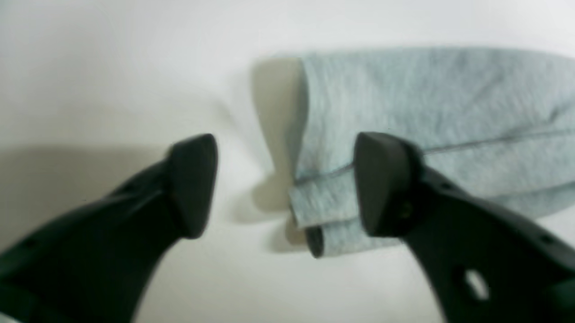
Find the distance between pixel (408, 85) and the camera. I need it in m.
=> 0.21
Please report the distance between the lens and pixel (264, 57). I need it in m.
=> 0.20
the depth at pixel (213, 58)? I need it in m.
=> 0.19
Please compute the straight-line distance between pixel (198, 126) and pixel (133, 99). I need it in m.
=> 0.05
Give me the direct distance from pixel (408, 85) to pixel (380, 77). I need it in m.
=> 0.03
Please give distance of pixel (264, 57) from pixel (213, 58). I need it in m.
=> 0.04
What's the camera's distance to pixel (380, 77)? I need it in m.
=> 0.20
